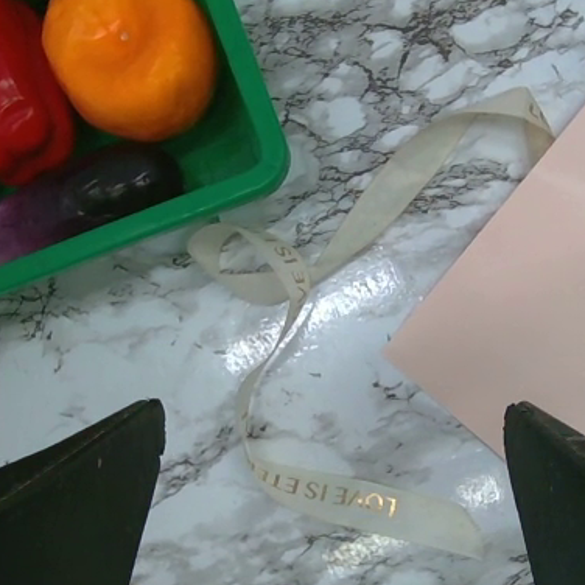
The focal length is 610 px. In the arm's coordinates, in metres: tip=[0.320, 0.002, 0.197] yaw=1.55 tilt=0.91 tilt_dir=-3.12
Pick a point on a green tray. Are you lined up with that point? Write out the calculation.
Green tray: pixel (234, 156)
Where the gripper would land if lowered straight down: (367, 385)
Gap right in the picture ≈ -0.070 m
Gap up in the picture ≈ 0.124 m
Picture right, in the arm's axes = (cos(yaw), sin(yaw)) = (cos(1.55), sin(1.55)) = (0.021, 1.000)
Picture up, in the arm's axes = (-sin(yaw), cos(yaw)) = (-1.000, 0.021)
Move = gap right · picture right + gap up · picture up = -0.070 · (0.021, 1.000) + 0.124 · (-1.000, 0.021) = (-0.125, -0.067) m
New position = tip + move = (0.320, 0.002) + (-0.125, -0.067) = (0.195, -0.065) m
Distance to move = √((-0.125)² + (-0.067)²) = 0.142 m
Lined up (within 0.02 m)? 0.142 ≥ 0.02, so no
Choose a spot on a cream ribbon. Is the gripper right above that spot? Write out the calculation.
Cream ribbon: pixel (355, 503)
Where the gripper would land if lowered straight down: (367, 385)
Gap right in the picture ≈ -0.007 m
Gap up in the picture ≈ -0.063 m
Picture right, in the arm's axes = (cos(yaw), sin(yaw)) = (cos(1.55), sin(1.55)) = (0.021, 1.000)
Picture up, in the arm's axes = (-sin(yaw), cos(yaw)) = (-1.000, 0.021)
Move = gap right · picture right + gap up · picture up = -0.007 · (0.021, 1.000) + (-0.063) · (-1.000, 0.021) = (0.063, -0.008) m
New position = tip + move = (0.320, 0.002) + (0.063, -0.008) = (0.383, -0.006) m
Distance to move = √(0.063² + (-0.008)²) = 0.064 m
Lined up (within 0.02 m)? 0.064 ≥ 0.02, so no
